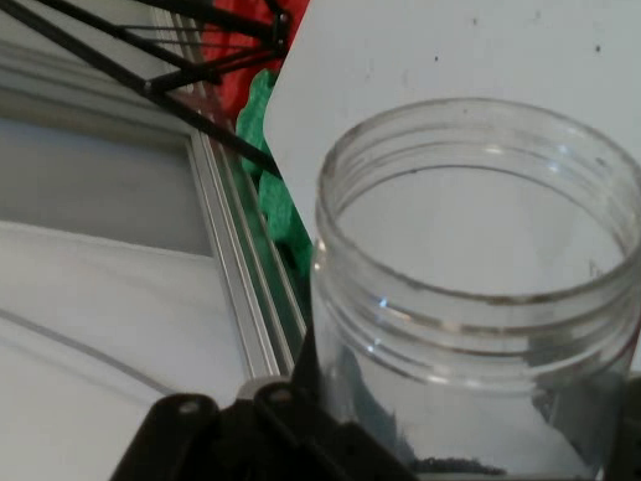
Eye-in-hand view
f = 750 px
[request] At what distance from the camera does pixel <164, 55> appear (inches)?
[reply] 39.6
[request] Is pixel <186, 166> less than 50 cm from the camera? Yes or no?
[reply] No.
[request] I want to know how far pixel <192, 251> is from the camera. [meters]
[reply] 0.917
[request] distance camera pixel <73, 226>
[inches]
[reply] 34.0
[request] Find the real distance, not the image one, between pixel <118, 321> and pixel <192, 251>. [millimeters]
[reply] 175
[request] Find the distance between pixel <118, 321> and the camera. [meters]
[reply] 0.765
